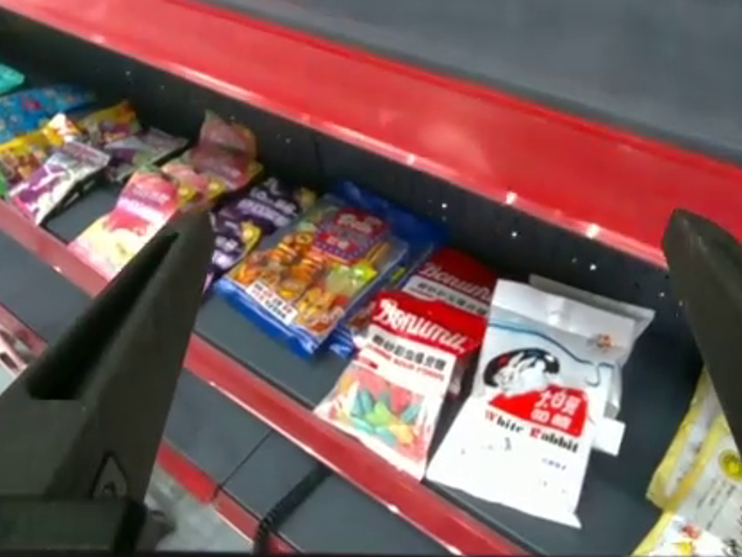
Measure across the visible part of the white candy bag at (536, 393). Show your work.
Actual size ≈ 21.2 cm
Edge pixels: (501, 503), (567, 299)
Apparent size = √((567 − 501)² + (503 − 299)²) = 214 px
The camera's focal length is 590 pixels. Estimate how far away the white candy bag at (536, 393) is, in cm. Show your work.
Distance = focal length × actual size / apparent size = 590 × 21.2 / 214 = 58.4 cm
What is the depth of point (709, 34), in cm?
27.0
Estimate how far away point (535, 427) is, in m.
0.550
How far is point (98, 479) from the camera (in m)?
0.078
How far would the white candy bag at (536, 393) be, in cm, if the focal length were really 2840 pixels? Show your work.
Distance = focal length × actual size / apparent size = 2840 × 21.2 / 214 = 281.3 cm
